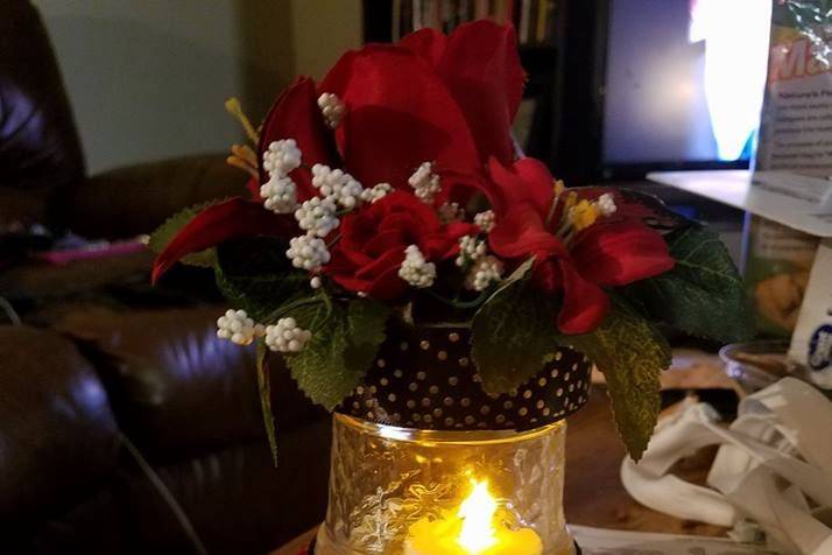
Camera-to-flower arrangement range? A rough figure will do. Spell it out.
Fifty centimetres.

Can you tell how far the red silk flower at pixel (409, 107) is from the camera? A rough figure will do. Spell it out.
Fifty-two centimetres.

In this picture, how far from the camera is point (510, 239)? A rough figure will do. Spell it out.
Forty-nine centimetres.

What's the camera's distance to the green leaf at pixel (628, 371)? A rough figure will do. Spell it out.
Fifty-one centimetres.

